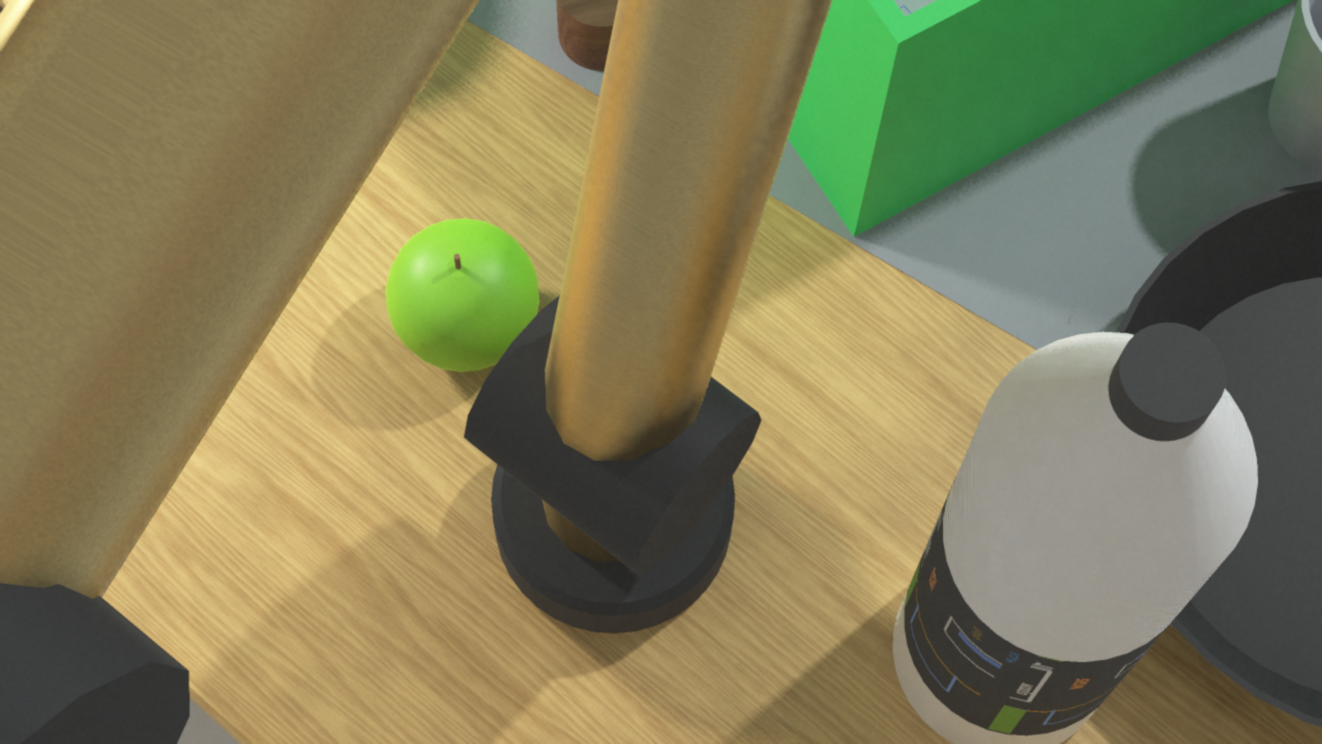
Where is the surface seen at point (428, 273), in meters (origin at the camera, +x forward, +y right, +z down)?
(0.936, -0.093, -0.040)

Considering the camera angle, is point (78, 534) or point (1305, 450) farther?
point (1305, 450)

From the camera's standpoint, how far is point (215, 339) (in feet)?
1.08

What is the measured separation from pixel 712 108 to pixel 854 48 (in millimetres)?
267

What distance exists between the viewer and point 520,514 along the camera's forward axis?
923mm

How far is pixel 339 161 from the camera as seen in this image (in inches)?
13.18

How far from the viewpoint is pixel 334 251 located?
1.00m

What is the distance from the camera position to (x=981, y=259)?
1.00 m

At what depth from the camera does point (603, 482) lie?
0.82 metres

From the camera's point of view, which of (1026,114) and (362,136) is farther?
(1026,114)

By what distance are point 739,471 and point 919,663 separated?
12.4cm

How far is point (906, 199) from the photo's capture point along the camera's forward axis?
100.2 centimetres

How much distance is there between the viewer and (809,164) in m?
1.01

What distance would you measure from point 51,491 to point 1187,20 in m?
0.77

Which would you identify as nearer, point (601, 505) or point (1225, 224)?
point (601, 505)

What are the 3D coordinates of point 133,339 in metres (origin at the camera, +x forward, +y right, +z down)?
(0.319, -0.072, -0.004)

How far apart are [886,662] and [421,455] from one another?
0.21 m
